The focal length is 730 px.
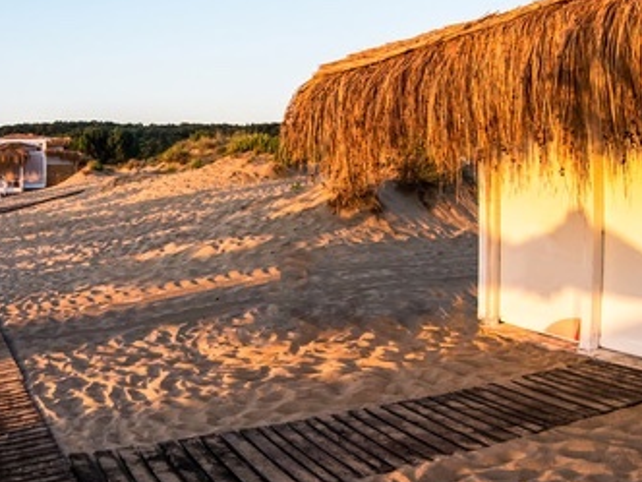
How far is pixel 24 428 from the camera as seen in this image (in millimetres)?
5160

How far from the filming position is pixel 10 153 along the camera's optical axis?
40.1 metres

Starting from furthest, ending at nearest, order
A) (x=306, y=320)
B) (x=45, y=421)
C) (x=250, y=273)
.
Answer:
(x=250, y=273) > (x=306, y=320) > (x=45, y=421)

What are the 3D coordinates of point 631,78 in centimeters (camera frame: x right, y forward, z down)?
(208, 505, -111)

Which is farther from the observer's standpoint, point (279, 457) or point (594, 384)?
point (594, 384)

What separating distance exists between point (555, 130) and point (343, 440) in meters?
2.82

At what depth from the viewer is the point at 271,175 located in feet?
73.4

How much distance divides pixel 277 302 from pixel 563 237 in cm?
359

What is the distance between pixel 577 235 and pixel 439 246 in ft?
21.1

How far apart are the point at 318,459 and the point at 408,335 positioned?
300 centimetres

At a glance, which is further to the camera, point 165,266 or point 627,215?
point 165,266

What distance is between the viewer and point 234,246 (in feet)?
41.1

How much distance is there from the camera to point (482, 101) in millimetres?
5857

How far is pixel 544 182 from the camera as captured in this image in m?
6.56

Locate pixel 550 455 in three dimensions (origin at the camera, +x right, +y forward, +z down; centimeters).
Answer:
(131, 447, 124)

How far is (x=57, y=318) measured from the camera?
871 centimetres

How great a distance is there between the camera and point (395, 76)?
6.59 metres

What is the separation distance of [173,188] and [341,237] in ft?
38.6

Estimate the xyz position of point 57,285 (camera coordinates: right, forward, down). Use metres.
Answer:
(-4.08, 10.92, 0.67)

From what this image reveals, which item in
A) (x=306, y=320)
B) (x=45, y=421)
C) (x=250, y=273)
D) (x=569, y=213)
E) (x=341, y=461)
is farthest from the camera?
(x=250, y=273)

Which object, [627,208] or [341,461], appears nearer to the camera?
[341,461]

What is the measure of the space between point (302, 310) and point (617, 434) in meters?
4.17

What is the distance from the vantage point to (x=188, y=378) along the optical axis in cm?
621
